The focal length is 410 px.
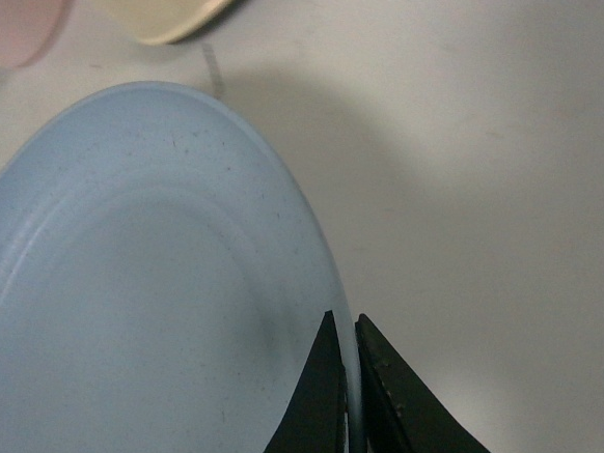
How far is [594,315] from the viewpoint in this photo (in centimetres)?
11.4

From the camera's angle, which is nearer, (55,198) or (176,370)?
(176,370)

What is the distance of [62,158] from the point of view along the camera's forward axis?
17.6 cm

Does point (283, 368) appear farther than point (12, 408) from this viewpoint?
No

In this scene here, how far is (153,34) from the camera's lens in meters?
0.196

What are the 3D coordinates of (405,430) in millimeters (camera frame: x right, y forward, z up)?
(16, 65, -32)

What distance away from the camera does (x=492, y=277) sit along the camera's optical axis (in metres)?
0.127

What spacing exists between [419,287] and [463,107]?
6.3 cm

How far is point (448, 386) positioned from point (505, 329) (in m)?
0.025

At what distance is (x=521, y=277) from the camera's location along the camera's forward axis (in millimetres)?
124

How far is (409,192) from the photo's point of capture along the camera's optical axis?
142 mm

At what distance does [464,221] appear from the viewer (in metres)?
0.133

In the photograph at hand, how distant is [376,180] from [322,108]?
0.039m

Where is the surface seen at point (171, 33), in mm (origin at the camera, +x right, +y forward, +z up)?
(-62, 194, 91)

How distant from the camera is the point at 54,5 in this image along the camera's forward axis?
289 mm

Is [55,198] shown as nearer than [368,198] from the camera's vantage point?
No

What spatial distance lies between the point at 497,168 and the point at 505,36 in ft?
0.150
